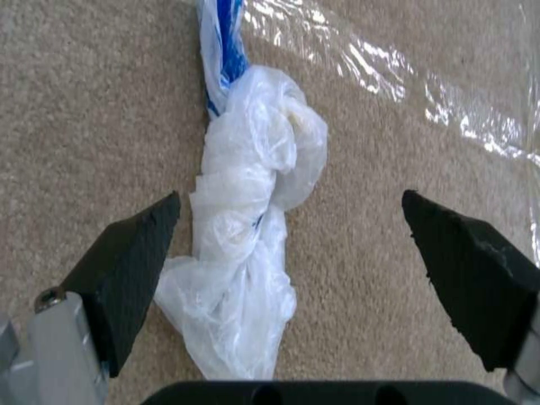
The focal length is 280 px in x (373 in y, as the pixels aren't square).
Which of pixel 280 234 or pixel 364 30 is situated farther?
pixel 364 30

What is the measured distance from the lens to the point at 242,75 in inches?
6.41

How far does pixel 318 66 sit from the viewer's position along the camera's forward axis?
0.755 feet

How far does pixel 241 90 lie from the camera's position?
0.507 ft

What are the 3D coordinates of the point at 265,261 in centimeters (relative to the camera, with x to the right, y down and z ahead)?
(-0.3, 2.5, 15.2)

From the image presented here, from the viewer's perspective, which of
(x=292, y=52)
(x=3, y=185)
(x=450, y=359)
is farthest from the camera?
(x=450, y=359)

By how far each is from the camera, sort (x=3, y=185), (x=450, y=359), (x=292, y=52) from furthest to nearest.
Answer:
(x=450, y=359)
(x=292, y=52)
(x=3, y=185)

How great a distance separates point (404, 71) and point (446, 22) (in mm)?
94

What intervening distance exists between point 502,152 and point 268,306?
0.36 metres

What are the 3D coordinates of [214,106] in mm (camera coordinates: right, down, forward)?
(-35, -44, 168)

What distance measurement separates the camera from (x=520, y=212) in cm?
34.8

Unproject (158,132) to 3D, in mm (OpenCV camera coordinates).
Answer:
(-70, -32, 169)

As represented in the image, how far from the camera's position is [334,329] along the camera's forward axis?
0.715 feet

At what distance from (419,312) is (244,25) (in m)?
0.25

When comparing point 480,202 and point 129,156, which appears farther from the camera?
point 480,202

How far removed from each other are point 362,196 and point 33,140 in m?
0.23

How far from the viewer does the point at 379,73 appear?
0.26 metres

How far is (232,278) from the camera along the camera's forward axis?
0.14 m

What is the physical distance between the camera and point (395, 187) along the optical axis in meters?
0.26

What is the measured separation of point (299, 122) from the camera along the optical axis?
15.0 cm

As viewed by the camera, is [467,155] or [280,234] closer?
[280,234]

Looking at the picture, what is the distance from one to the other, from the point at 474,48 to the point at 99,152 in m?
0.41

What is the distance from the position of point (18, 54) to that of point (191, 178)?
0.324ft
